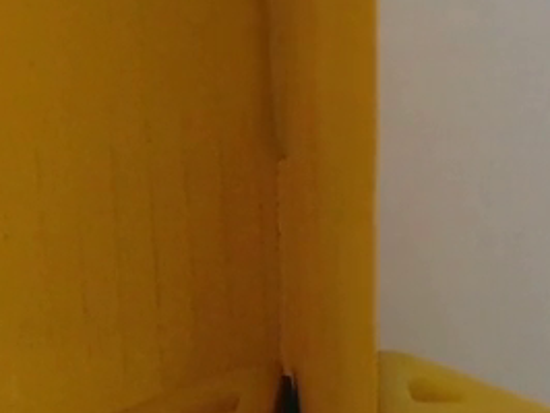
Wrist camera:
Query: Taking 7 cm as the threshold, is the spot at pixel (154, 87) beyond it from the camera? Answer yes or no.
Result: Yes
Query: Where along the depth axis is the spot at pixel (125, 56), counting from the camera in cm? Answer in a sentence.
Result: It's roughly 9.8 cm from the lens.
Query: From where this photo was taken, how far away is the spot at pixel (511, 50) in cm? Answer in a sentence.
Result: Its depth is about 10.2 cm.
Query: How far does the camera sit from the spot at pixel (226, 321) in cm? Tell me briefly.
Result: Somewhere near 10.4 cm.
